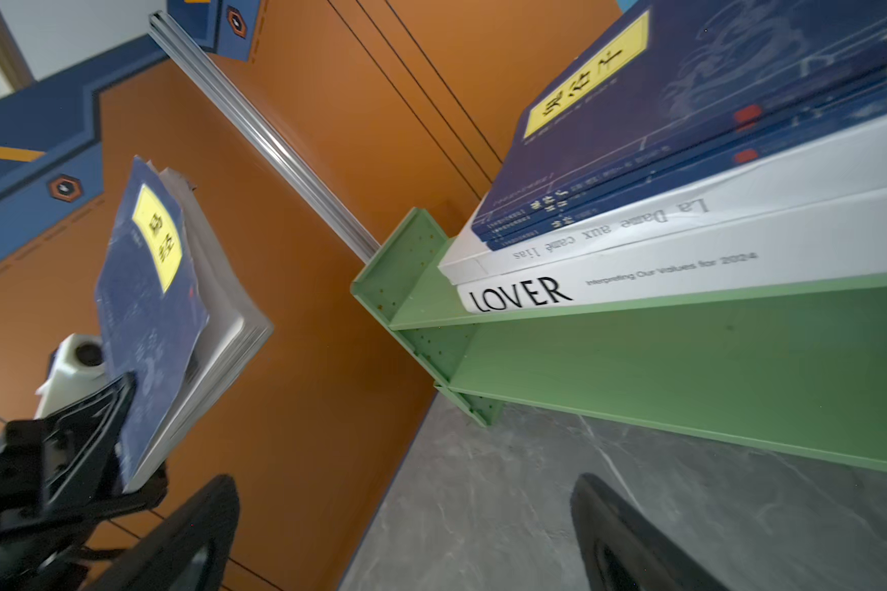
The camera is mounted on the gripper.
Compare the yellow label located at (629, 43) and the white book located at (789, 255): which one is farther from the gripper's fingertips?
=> the yellow label
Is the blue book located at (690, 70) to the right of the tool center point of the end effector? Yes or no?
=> yes
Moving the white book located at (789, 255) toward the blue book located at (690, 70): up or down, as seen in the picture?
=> up
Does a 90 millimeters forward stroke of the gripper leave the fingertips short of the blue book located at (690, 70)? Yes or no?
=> yes
